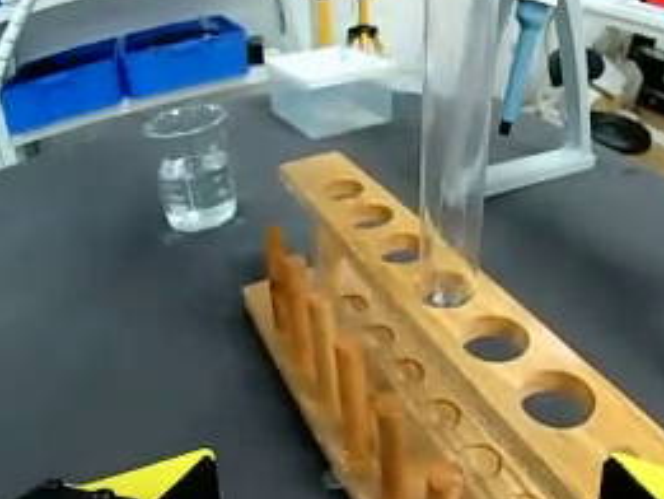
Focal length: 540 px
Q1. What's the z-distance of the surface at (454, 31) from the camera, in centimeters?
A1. 13.1 centimeters.

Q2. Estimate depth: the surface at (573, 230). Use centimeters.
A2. Roughly 36.4 centimeters from the viewpoint.

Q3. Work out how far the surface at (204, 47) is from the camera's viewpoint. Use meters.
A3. 1.611 meters, roughly.

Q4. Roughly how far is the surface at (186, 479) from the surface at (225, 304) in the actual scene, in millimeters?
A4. My estimate is 226 millimeters.

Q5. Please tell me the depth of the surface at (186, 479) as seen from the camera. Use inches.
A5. About 4.2 inches from the camera.

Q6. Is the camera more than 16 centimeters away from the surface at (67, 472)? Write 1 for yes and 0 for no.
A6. 1

